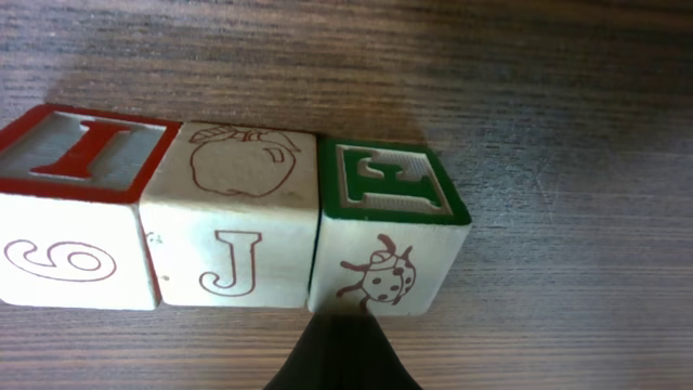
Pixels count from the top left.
Does the surface at column 607, row 73 lie farther from the camera than the surface at column 539, row 364? True or false?
=> False.
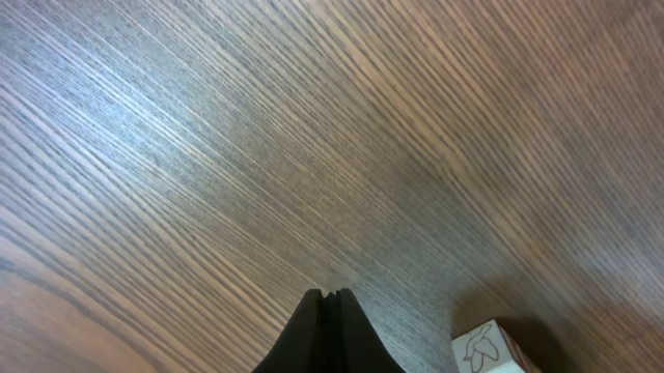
Does the surface at column 528, row 255 lie farther from the camera than the surface at column 311, row 98? True or false?
=> True.
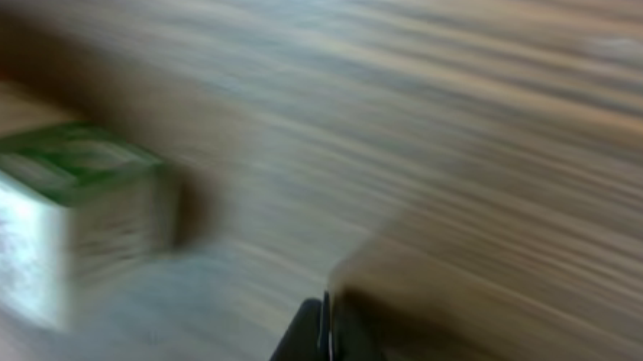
Does the surface at column 446, row 94 lie farther from the camera than the surface at column 144, row 308? True or false?
=> False.
